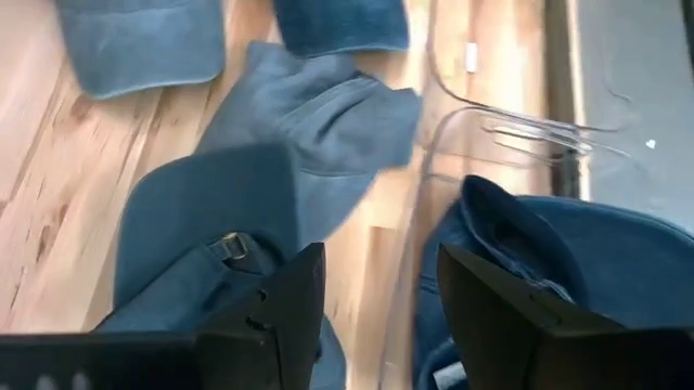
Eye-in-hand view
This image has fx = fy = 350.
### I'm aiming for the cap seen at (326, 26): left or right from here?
left

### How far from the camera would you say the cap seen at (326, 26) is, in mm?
340

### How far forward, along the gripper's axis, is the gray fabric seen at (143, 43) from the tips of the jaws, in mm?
239

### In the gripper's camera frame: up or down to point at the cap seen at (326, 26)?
up

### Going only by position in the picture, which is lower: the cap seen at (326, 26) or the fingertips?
the fingertips

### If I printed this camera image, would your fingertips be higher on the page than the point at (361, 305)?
yes

